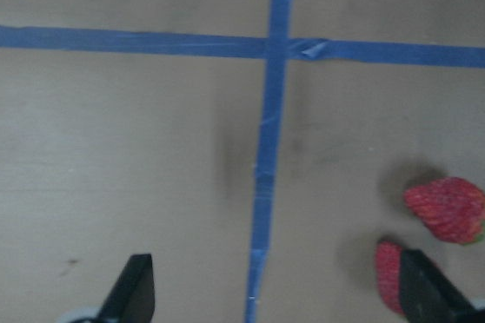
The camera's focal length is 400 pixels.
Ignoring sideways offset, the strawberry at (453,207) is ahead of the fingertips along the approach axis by 2.5 cm.
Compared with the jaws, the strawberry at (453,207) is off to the right.
